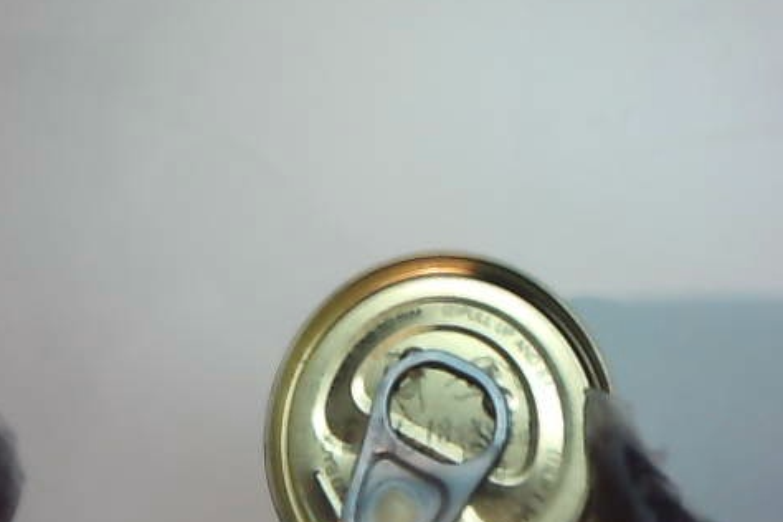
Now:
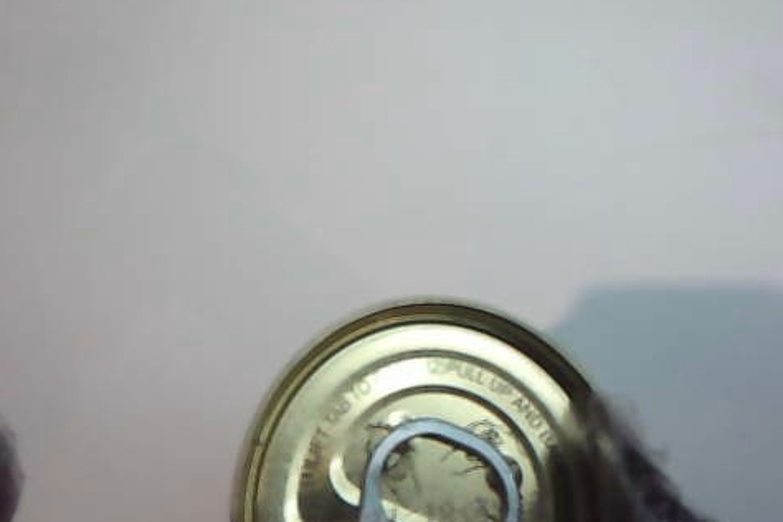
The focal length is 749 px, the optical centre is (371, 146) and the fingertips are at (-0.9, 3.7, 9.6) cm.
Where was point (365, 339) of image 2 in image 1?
[392, 287]
